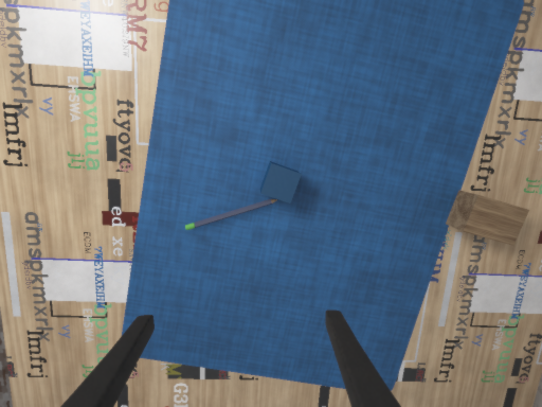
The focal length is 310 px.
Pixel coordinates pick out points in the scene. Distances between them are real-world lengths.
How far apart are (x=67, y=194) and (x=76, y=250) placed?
0.258 ft

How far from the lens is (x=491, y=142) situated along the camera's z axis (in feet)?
1.394

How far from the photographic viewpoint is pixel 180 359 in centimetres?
46.5

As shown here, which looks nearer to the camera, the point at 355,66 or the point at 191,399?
the point at 355,66

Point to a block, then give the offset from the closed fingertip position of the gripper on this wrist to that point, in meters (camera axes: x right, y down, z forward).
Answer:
[279,182], offset (0.023, -0.071, 0.257)

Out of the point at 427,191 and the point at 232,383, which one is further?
the point at 232,383

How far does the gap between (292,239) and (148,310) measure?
233mm

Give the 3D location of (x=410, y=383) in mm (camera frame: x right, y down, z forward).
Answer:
(225, 290, 497)

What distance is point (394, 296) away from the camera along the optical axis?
0.463 meters

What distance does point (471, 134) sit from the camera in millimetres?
419

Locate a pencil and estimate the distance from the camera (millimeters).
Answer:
[230, 214], 417 millimeters

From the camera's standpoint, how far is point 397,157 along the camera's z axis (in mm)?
420

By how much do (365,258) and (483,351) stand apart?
26.0 centimetres

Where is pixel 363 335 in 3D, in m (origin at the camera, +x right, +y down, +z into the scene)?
(0.142, 0.203, 0.473)

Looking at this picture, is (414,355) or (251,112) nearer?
(251,112)

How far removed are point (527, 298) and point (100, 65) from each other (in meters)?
0.693

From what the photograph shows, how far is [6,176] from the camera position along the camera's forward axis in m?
0.399

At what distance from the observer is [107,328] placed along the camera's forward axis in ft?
1.475

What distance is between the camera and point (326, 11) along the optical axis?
379 mm
